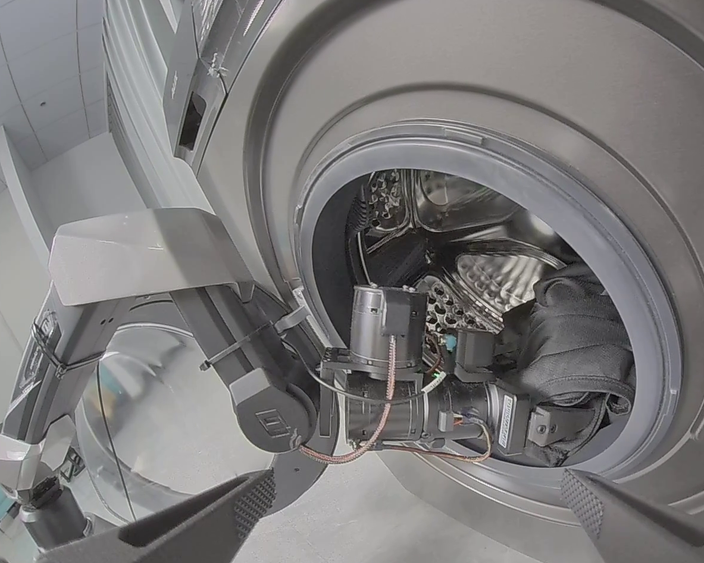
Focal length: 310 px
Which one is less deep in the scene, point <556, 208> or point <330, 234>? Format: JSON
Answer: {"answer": "point <556, 208>"}
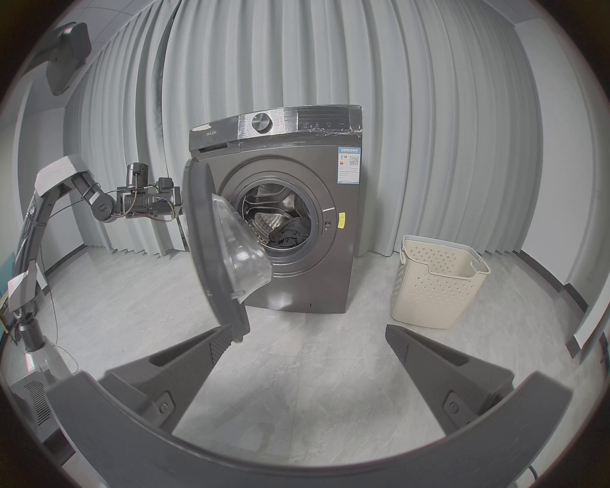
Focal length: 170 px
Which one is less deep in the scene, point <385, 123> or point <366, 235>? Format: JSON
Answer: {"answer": "point <385, 123>"}
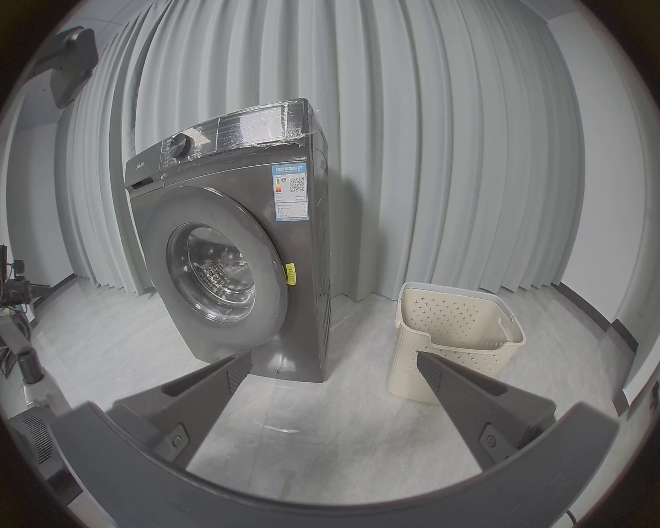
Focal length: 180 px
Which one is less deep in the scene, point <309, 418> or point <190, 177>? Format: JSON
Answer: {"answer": "point <190, 177>"}
